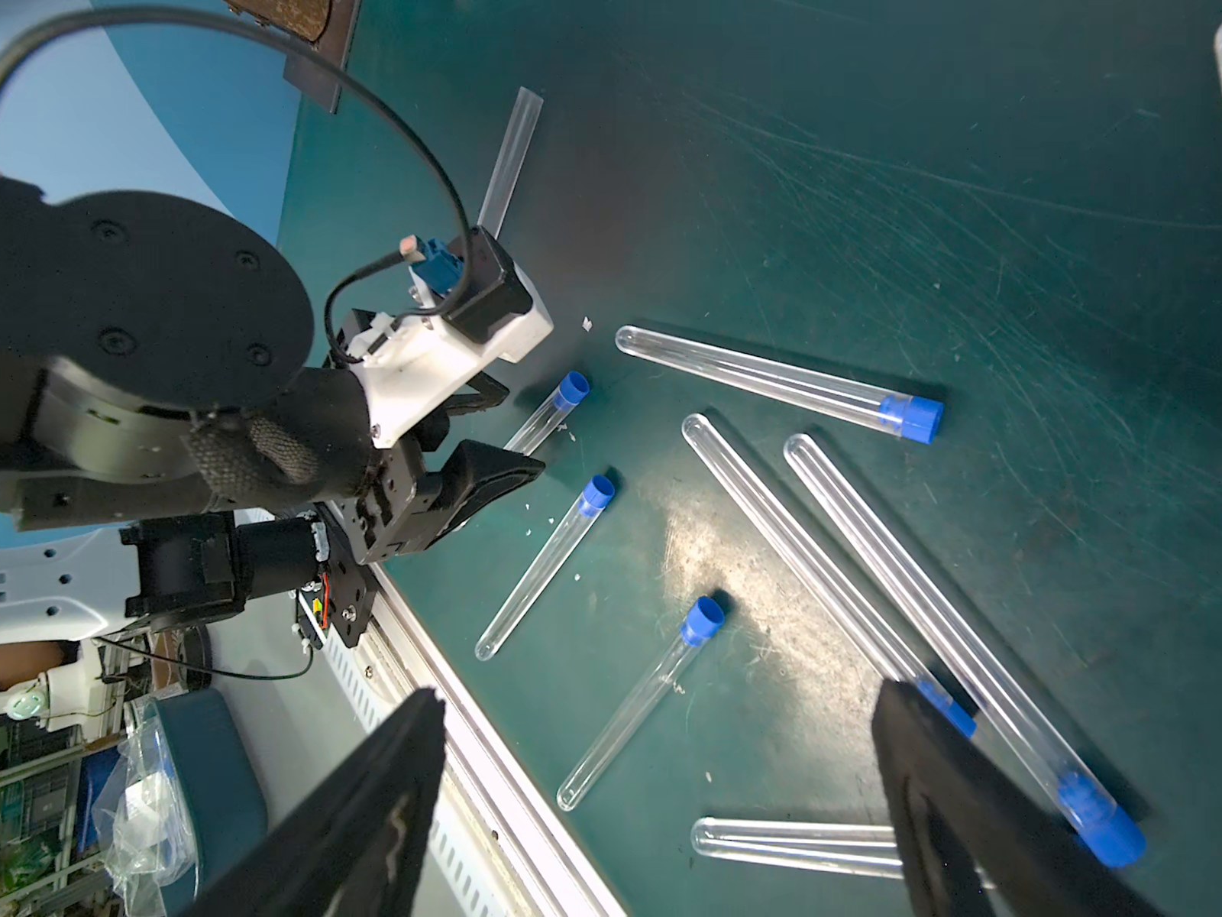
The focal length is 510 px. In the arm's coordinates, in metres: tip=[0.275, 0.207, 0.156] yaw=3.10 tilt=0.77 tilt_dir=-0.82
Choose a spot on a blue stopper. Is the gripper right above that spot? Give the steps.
Blue stopper: pixel (1109, 832)
Going straight down, the gripper lands at: (853, 575)
Offset right in the picture ≈ 0.077 m
Offset up in the picture ≈ -0.063 m
Picture right, in the arm's axes = (cos(yaw), sin(yaw)) = (cos(3.10), sin(3.10)) = (-0.999, 0.042)
Picture up, in the arm's axes = (-sin(yaw), cos(yaw)) = (-0.042, -0.999)
Move = offset right × picture right + offset up × picture up = 0.077 × (-0.999, 0.042) + (-0.063) × (-0.042, -0.999) = (-0.074, 0.066) m
New position = tip + move = (0.275, 0.207) + (-0.074, 0.066) = (0.201, 0.273) m
Distance to move = √((-0.074)² + 0.066²) = 0.099 m
Lined up (within 0.02 m)? 0.099 ≥ 0.02, so no
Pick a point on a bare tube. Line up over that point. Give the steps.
Bare tube: pixel (1063, 775)
Going straight down, the gripper lands at: (853, 575)
Offset right in the picture ≈ 0.066 m
Offset up in the picture ≈ -0.053 m
Picture right, in the arm's axes = (cos(yaw), sin(yaw)) = (cos(3.10), sin(3.10)) = (-0.999, 0.042)
Picture up, in the arm's axes = (-sin(yaw), cos(yaw)) = (-0.042, -0.999)
Move = offset right × picture right + offset up × picture up = 0.066 × (-0.999, 0.042) + (-0.053) × (-0.042, -0.999) = (-0.064, 0.056) m
New position = tip + move = (0.275, 0.207) + (-0.064, 0.056) = (0.211, 0.263) m
Distance to move = √((-0.064)² + 0.056²) = 0.085 m
Lined up before the move (within 0.02 m)? 0.085 ≥ 0.02, so no
